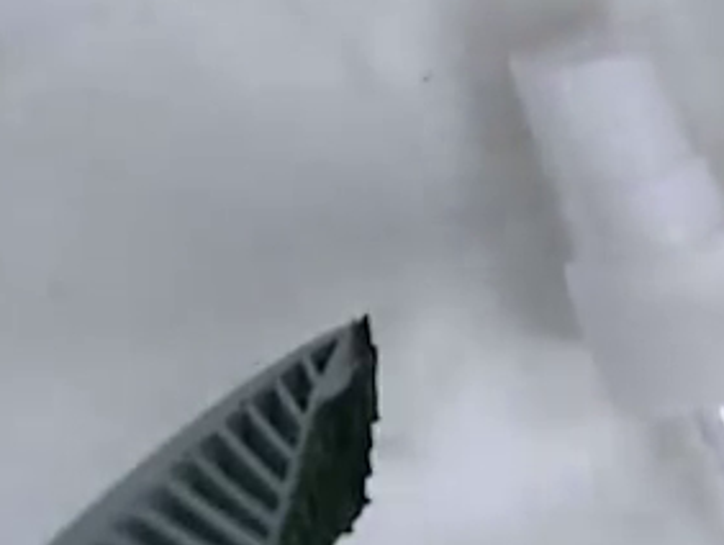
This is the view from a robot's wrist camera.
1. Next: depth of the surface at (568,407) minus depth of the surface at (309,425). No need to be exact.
4 cm
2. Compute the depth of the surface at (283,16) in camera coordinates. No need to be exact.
14 cm
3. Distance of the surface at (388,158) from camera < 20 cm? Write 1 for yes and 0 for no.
1
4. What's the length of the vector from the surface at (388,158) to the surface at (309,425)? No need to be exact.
4 cm
